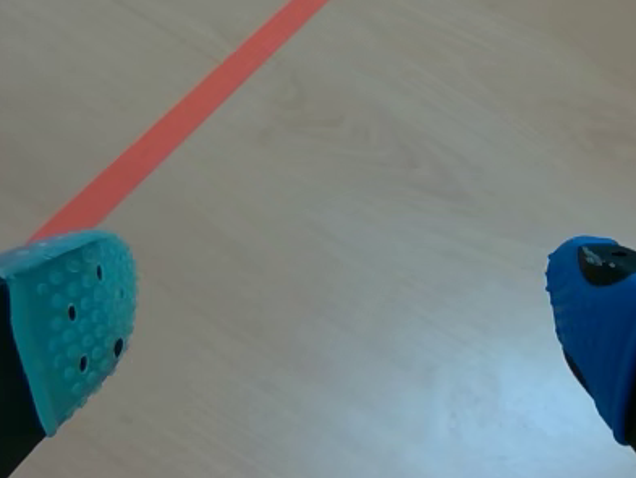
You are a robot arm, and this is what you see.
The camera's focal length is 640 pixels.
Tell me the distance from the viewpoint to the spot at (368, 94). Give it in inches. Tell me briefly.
The spot at (368, 94) is at a depth of 16.0 inches.

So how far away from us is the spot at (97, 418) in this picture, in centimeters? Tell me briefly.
The estimated depth of the spot at (97, 418) from the camera is 28.8 centimeters.

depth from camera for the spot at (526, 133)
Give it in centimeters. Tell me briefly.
Looking through the camera, the spot at (526, 133) is about 40.4 centimeters away.

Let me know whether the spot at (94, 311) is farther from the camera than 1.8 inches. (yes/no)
yes

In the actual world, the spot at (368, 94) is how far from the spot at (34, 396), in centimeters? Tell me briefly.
The estimated distance from the spot at (34, 396) to the spot at (368, 94) is 33.3 centimeters.

